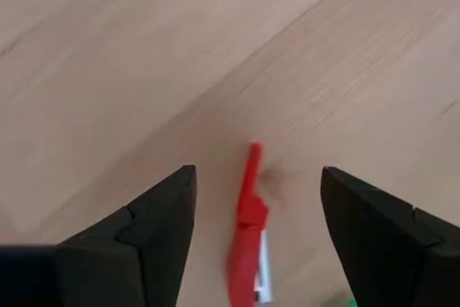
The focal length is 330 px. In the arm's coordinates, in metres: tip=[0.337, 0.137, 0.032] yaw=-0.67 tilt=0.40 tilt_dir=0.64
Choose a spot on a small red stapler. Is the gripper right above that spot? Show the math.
Small red stapler: pixel (248, 230)
Going straight down, the gripper lands at: (245, 169)
Gap right in the image: about 0.001 m
Gap up in the image: about -0.027 m
Image right, in the arm's axes = (cos(yaw), sin(yaw)) = (cos(-0.67), sin(-0.67)) = (0.784, -0.621)
Image up, in the arm's axes = (-sin(yaw), cos(yaw)) = (0.621, 0.784)
Move = gap right * image right + gap up * image up = 0.001 * (0.784, -0.621) + (-0.027) * (0.621, 0.784) = (-0.016, -0.022) m
Goal = tip + move = (0.337, 0.137) + (-0.016, -0.022) = (0.321, 0.115) m
Distance to move = sqrt((-0.016)^2 + (-0.022)^2) = 0.027 m
Lined up (within 0.02 m)? 0.027 >= 0.02, so no
